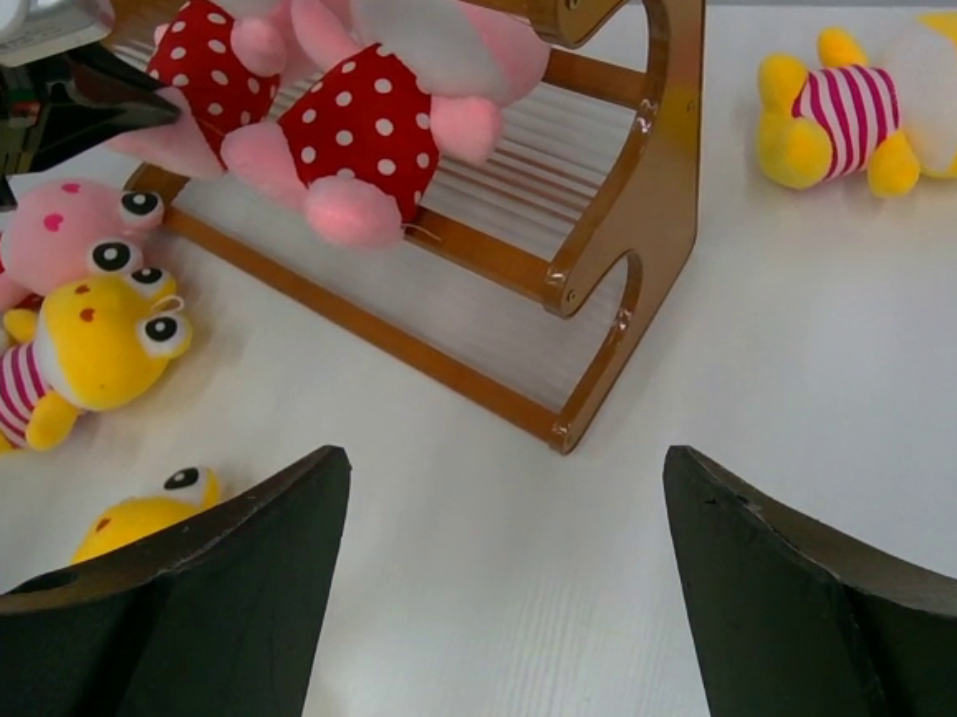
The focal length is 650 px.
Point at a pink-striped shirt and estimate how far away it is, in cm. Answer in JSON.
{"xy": [850, 100], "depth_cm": 42.6}
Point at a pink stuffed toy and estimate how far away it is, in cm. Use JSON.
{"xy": [413, 91], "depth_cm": 31.2}
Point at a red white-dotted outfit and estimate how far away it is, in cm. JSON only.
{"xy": [229, 98], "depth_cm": 34.9}
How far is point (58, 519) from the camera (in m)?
0.522
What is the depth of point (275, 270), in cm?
54.2
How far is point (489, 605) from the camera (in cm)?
42.1
